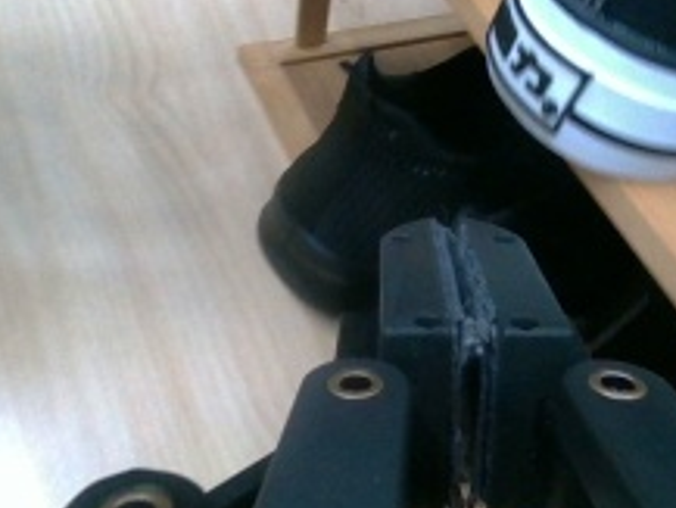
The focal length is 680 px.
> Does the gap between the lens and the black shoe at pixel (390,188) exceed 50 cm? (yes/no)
no
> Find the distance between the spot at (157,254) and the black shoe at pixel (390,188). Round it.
14 cm
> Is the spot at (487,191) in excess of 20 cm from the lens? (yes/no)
yes
